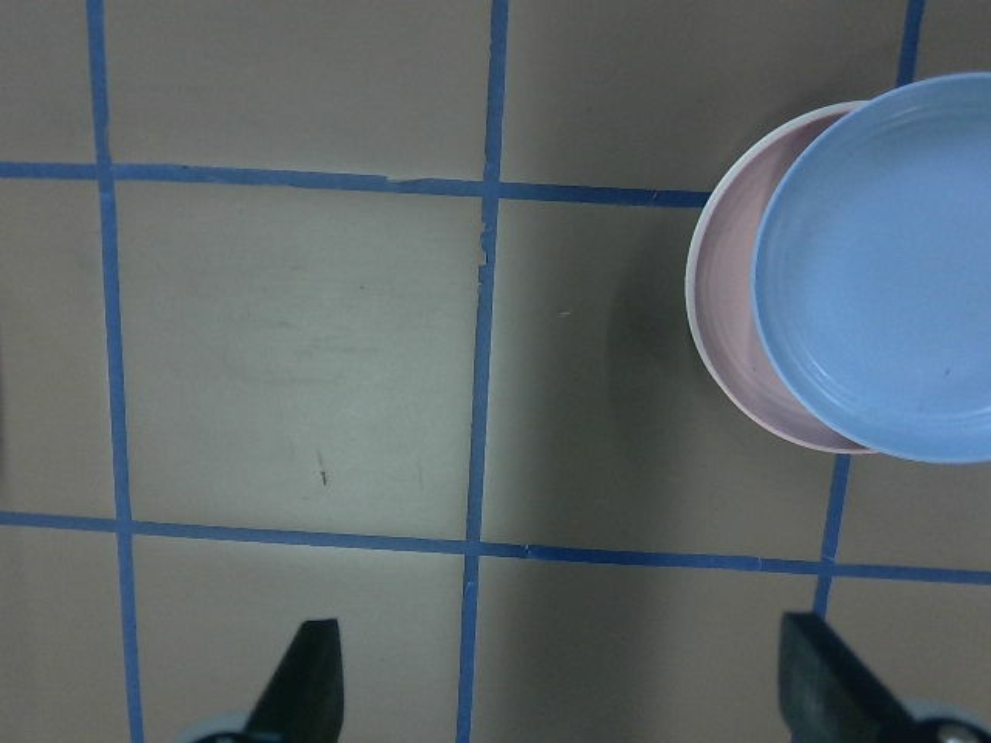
Estimate how far the pink plate @ (720, 256) sits to the left or right of the gripper tips. Answer in a sentence.
=> Measured sideways from the fingers, the position of the pink plate @ (720, 256) is 12.3 cm right.
The light blue plate @ (872, 259) sideways from the fingers: how far? Answer in a sentence.
=> To be in line with the light blue plate @ (872, 259), the fingertips should slide 21.5 cm right.
In gripper-forward terms, how far away is the pink plate @ (720, 256) from the tips? Answer in a sentence.
=> To be level with the pink plate @ (720, 256), the gripper must still advance 28.9 cm.
